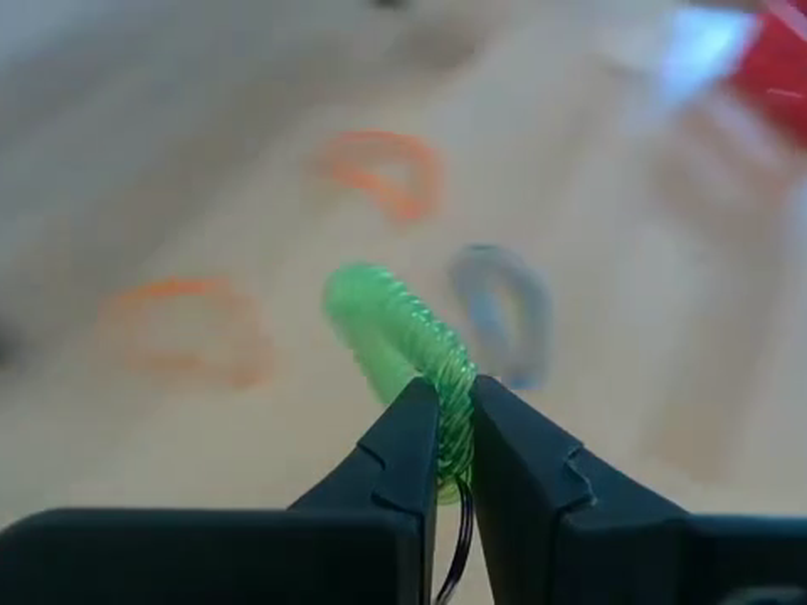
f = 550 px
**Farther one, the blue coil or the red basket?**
the red basket

